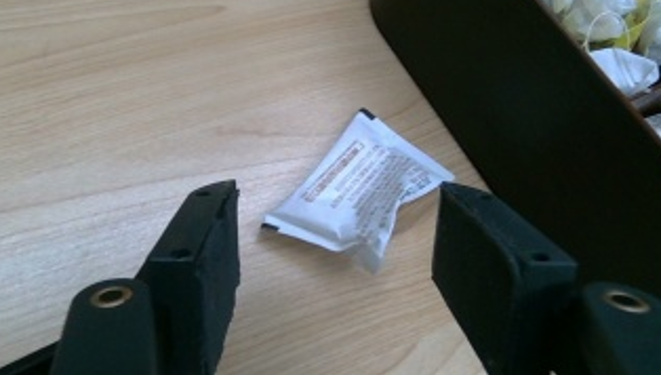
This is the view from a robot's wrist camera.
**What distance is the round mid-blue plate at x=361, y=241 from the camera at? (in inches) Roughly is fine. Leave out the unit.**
not in frame

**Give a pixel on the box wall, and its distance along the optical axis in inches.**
x=518, y=97, 7 inches

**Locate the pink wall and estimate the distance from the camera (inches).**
not in frame

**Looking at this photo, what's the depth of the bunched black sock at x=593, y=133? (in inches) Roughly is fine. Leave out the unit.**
not in the image

